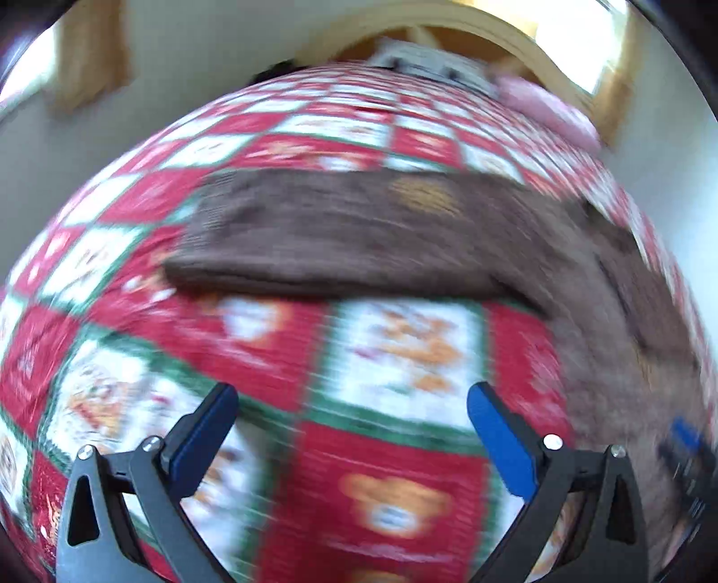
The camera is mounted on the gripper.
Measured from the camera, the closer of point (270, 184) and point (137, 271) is point (137, 271).
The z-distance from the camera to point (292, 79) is 592 millimeters.
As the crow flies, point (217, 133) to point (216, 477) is 379 millimeters.
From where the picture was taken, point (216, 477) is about 88 millimeters away.
